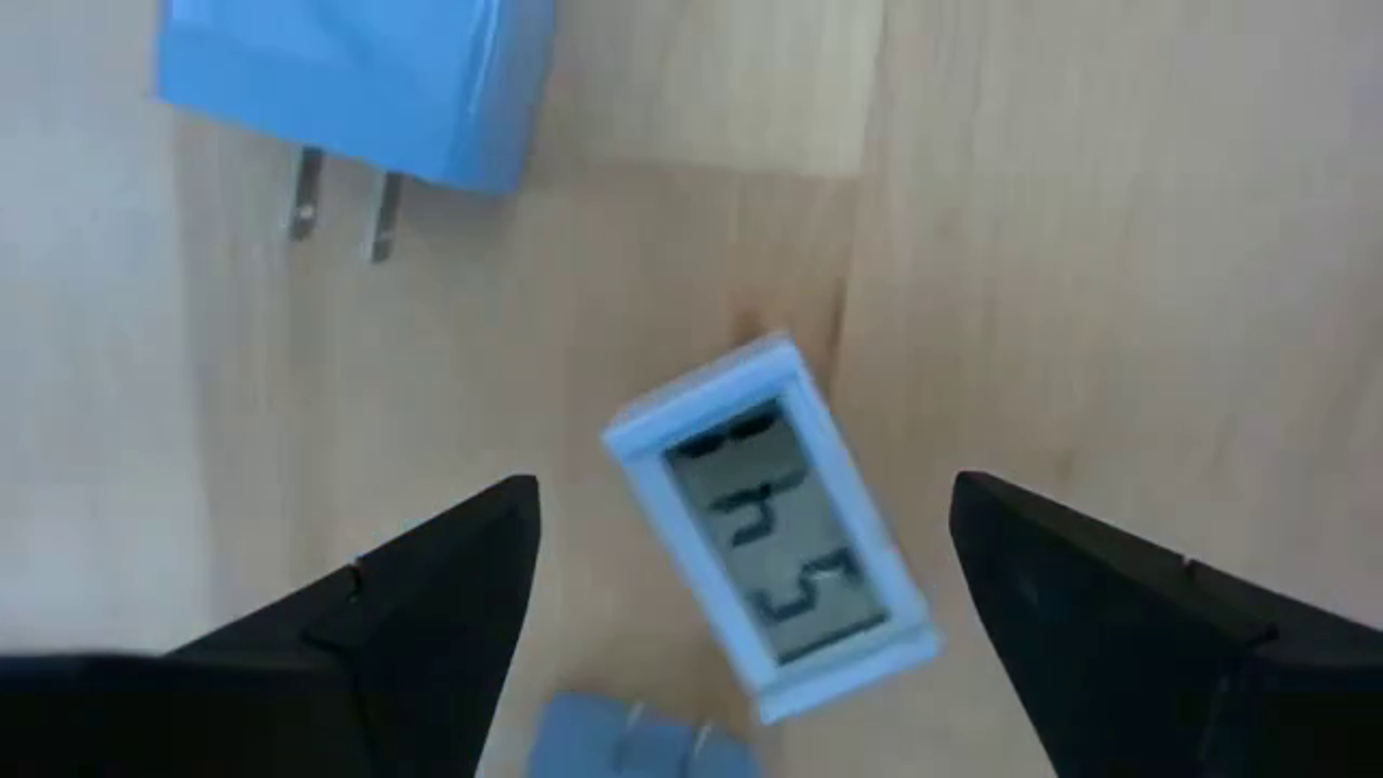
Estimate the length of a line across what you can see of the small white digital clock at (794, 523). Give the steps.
Actual size ≈ 3.4 cm
Edge pixels: (686, 579), (864, 488)
Size in pixels = √((864 − 686)² + (579 − 488)²) = 200 px
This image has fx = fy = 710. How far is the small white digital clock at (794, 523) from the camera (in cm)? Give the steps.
Distance from the camera = focal length × actual size / size in pixels = 710 × 3.4 / 200 = 12.1 cm
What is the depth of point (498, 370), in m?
0.128
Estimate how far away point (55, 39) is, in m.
0.117
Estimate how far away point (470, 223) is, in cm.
12.2
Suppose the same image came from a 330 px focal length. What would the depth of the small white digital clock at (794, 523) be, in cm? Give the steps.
Distance from the camera = focal length × actual size / size in pixels = 330 × 3.4 / 200 = 5.6 cm
